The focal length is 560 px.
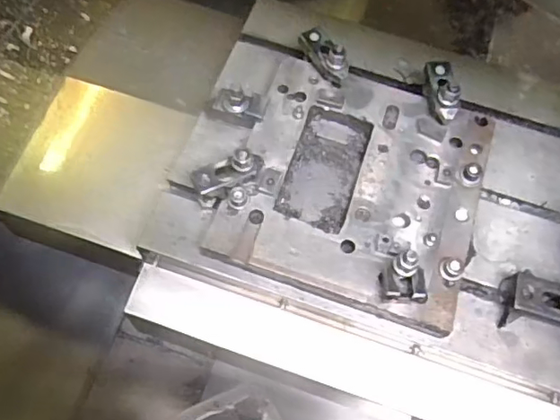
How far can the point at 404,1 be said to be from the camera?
148.0 cm

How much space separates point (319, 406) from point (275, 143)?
445 millimetres

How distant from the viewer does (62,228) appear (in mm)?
855

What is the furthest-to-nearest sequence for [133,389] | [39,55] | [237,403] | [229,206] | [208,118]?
[133,389], [39,55], [208,118], [229,206], [237,403]

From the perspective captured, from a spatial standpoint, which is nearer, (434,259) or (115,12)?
(434,259)

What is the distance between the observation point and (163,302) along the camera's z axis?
2.768ft

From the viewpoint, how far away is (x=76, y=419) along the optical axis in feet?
3.655

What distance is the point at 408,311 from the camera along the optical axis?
71.9 cm

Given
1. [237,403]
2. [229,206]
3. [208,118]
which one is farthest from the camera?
[208,118]

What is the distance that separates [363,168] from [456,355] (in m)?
0.285

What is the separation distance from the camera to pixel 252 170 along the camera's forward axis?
0.760 metres

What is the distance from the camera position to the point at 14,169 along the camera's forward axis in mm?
873

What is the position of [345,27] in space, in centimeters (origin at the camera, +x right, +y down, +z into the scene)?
(11.7, -32.4, 99.0)

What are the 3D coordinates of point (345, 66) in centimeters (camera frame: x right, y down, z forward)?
(9.7, -21.4, 83.7)

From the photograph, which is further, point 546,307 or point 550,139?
point 550,139

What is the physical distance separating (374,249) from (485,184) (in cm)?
22.6

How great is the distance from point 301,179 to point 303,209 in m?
0.047

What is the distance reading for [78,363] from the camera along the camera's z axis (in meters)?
1.197

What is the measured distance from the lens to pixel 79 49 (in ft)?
3.208

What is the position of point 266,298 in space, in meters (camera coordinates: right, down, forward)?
(-0.020, 0.124, 0.786)

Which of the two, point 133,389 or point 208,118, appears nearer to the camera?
point 208,118

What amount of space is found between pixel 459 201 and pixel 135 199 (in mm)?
491

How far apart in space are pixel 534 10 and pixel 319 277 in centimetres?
111.2
